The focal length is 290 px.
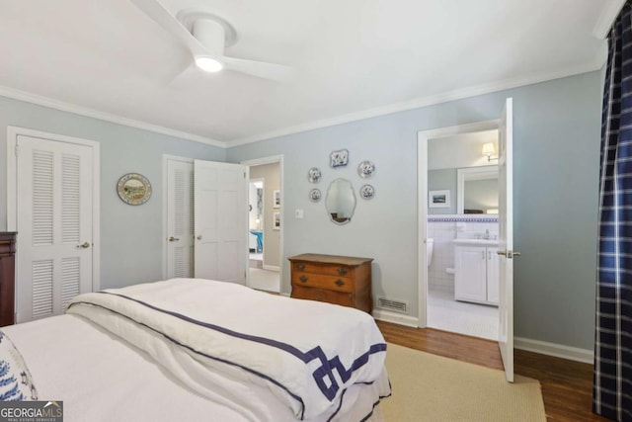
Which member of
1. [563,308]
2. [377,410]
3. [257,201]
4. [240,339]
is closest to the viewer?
[240,339]

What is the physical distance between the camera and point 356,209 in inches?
136

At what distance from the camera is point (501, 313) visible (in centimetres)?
236

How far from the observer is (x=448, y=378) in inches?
82.0

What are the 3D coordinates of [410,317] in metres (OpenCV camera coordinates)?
(1.01, 1.14, 3.09)

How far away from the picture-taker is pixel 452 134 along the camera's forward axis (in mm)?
2910

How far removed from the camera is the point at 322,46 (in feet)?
6.75

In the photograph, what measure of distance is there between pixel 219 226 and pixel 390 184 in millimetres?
2517

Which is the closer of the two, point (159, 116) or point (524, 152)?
point (524, 152)

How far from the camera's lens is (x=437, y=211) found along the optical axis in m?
4.79

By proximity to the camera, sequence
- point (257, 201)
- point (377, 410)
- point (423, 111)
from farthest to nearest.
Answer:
1. point (257, 201)
2. point (423, 111)
3. point (377, 410)

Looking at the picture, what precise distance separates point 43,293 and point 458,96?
181 inches

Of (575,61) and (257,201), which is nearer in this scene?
(575,61)

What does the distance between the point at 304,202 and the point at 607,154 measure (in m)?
2.89

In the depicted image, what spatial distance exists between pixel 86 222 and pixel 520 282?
14.6ft

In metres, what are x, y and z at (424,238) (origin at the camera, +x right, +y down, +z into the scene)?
(1.13, 0.29, 3.02)

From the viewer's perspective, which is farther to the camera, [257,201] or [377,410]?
[257,201]

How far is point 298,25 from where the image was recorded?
1.81 m

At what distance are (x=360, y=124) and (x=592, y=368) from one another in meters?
2.99

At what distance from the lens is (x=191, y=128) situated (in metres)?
4.01

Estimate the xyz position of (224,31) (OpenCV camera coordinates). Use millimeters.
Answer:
(-583, -1147, 1848)

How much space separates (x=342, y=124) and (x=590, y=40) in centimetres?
222

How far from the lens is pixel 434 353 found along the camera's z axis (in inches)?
97.2
